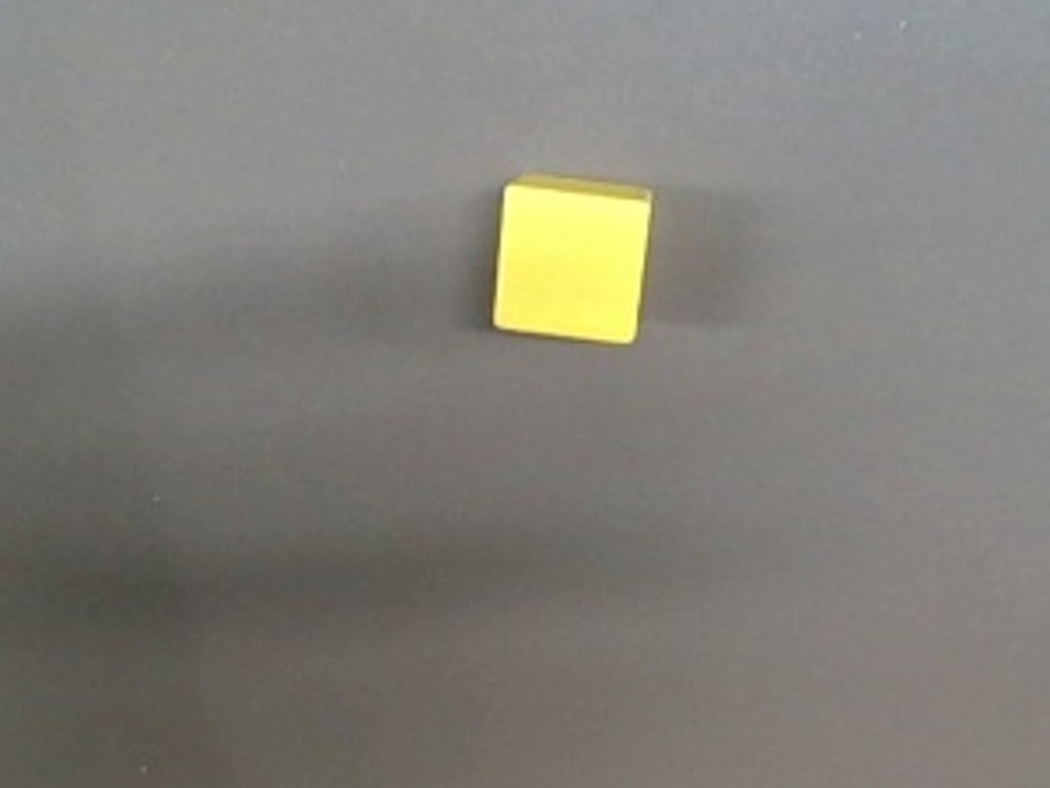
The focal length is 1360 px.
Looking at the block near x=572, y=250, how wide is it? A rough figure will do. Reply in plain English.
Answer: In reality, the block near x=572, y=250 is 2 inches wide.
